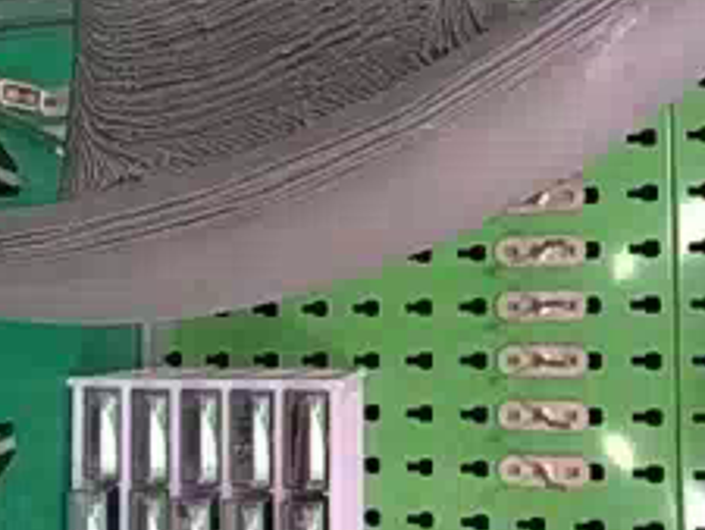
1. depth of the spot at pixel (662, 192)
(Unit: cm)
Estimated at 62.3cm.
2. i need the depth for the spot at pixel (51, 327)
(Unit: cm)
About 51.2cm from the camera.
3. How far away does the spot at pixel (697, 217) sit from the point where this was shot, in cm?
61.8cm from the camera.
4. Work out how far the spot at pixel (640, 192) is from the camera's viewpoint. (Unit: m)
Looks like 0.635m.
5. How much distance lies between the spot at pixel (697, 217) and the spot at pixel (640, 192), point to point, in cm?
Close to 5.1cm.
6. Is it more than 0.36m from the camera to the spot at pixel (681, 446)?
Yes
